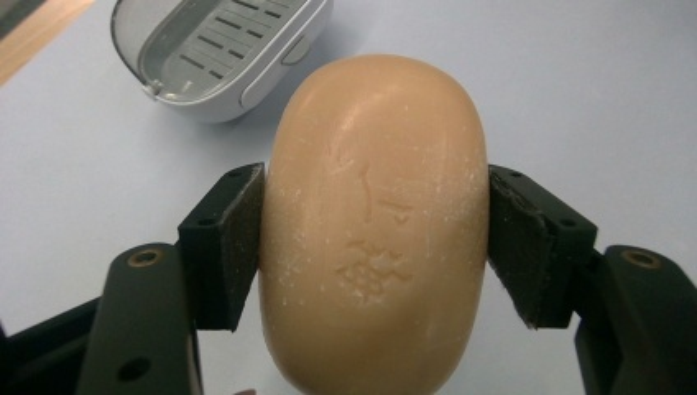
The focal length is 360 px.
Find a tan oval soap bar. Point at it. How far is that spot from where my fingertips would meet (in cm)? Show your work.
Where the fingertips would meet: at (364, 182), depth ≈ 10.8 cm
Tan oval soap bar: at (375, 221), depth ≈ 7.7 cm
Forward = object depth − fingertip depth = 7.7 − 10.8 = -3.1 cm
Right of the fingertips ≈ 0.1 cm
Down from the fingertips ≈ 1.0 cm
Distance = √(forward² + right² + down²) = √((-3.1)² + 0.1² + 1.0²) = 3.3 cm
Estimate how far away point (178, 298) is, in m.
0.062
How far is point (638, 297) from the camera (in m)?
0.060
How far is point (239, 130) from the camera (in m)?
0.230
